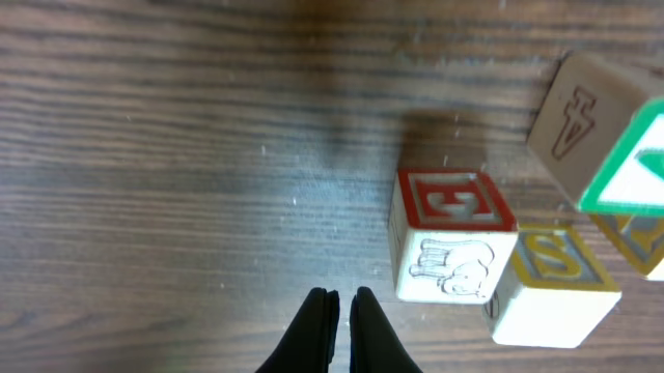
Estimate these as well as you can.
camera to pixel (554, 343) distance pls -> approx. 117 mm
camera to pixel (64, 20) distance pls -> approx. 88 mm
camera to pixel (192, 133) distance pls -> approx. 107 mm
